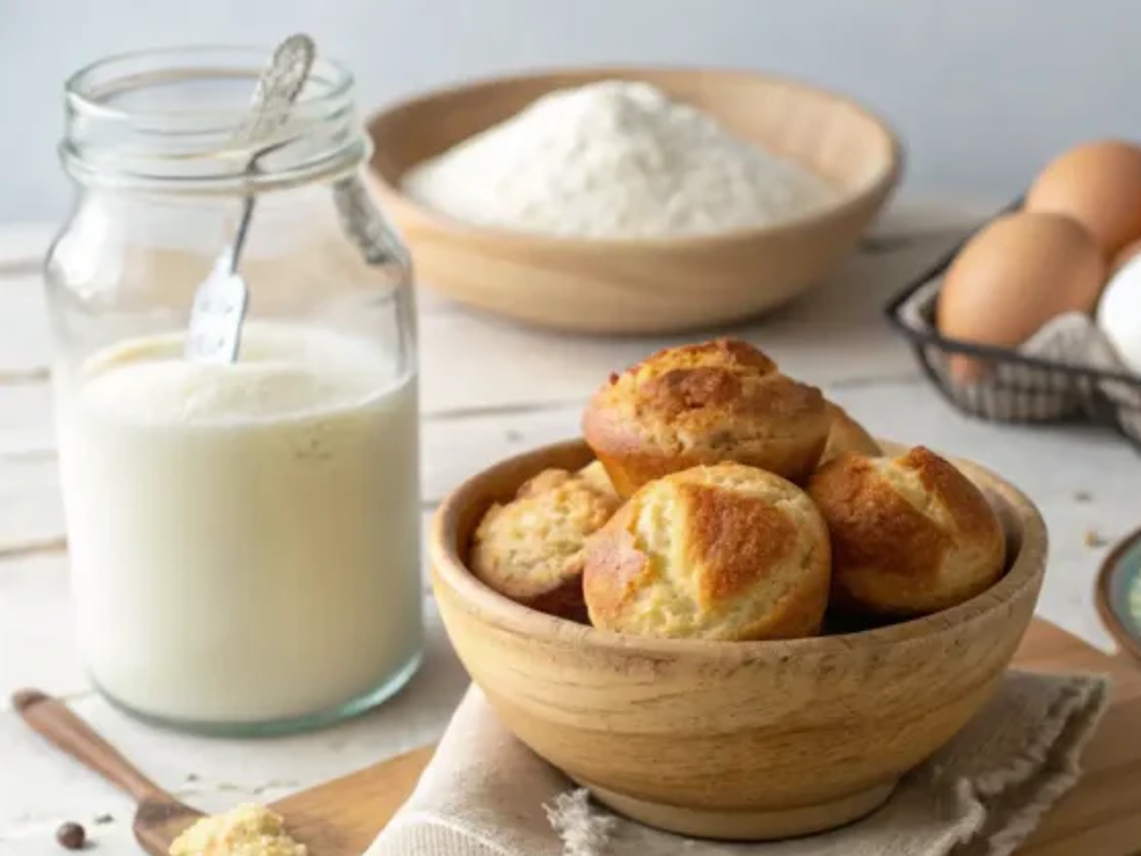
Which one is farther, camera-wise: the wooden bowl of flour at (x=644, y=265) or the wooden bowl of muffins at (x=732, y=598)?

The wooden bowl of flour

Which one is farther, camera-wise: the spot at pixel (x=175, y=277) or the wooden bowl at (x=732, y=693)?

The spot at pixel (x=175, y=277)

how far is it the wooden bowl of flour at (x=644, y=265) to the wooden bowl at (x=732, y=693)
(Unit: millimetres)

403 mm

Estimate the camera's range to the glass jar at (x=255, y=443). (Unit: millimetres)

898 mm

Depth of the spot at pixel (x=193, y=670) from the viewer (millimetres)?

921 mm

the depth at the spot at pixel (x=750, y=426) (millimetres)?

829 mm

Please determine how far apart the glass jar at (x=255, y=443) and the wooden bowl of muffins at (x=732, y=598) are. (Unit: millimetres)

168 mm

